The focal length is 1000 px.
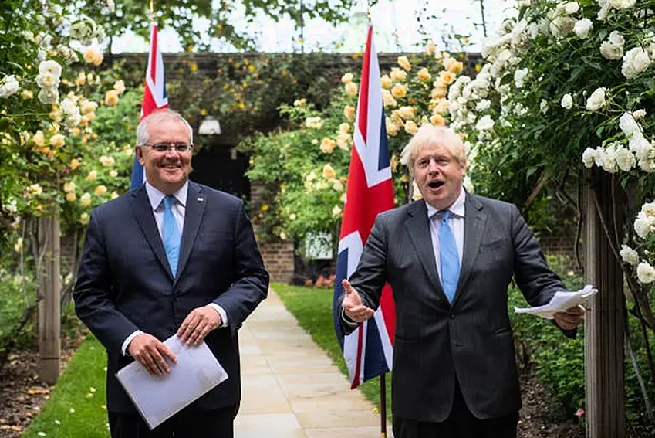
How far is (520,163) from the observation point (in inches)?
197

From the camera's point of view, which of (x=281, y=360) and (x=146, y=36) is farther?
(x=146, y=36)

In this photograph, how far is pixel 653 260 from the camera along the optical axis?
367cm

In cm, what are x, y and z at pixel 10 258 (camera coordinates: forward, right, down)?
(852, -271, 34)

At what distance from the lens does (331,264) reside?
54.8 ft

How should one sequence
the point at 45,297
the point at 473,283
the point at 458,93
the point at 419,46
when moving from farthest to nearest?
the point at 419,46 > the point at 45,297 > the point at 458,93 > the point at 473,283

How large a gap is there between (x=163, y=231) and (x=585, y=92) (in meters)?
1.73

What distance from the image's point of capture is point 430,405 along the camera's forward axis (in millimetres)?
2993

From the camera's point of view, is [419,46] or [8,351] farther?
[419,46]

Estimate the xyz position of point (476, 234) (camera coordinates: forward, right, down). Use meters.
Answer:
(3.05, 0.46, 0.05)

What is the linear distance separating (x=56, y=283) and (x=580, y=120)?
4664mm

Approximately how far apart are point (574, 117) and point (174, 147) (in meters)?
1.76

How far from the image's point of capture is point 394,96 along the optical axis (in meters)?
7.93

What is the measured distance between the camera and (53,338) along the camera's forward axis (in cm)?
739

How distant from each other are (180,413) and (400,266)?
0.80 meters

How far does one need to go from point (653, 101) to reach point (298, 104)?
692 cm

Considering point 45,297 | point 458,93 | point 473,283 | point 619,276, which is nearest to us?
point 473,283

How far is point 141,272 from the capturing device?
3.03 meters

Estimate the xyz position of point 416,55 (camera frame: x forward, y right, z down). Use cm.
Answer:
(1038, 92, -170)

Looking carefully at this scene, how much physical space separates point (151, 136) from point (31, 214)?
4.88m

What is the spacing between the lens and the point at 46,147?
685 cm

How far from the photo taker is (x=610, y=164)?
333cm

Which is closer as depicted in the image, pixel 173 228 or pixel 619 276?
pixel 173 228
